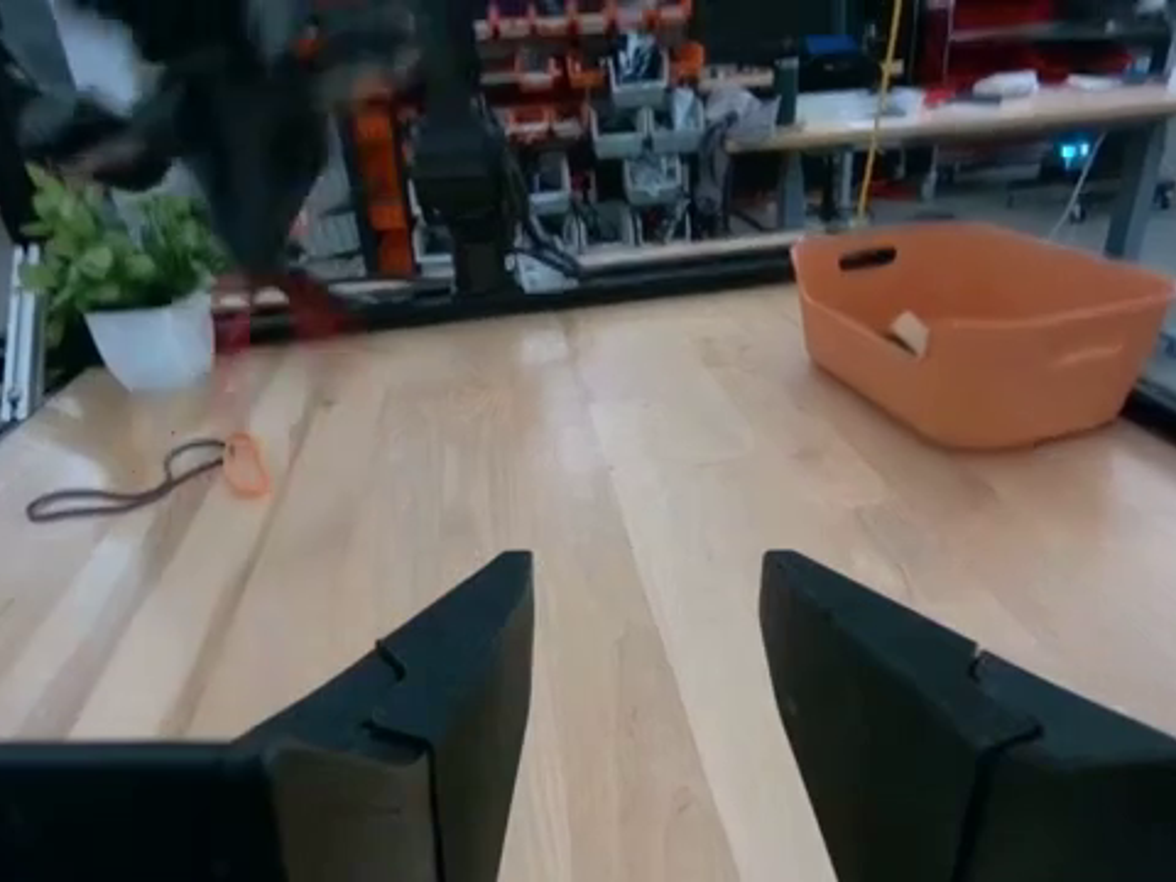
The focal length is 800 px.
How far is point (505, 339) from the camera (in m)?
0.657
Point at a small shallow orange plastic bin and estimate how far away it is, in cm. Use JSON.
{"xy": [1071, 346], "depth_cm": 39.8}
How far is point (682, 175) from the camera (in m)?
2.166
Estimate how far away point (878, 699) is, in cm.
7.4
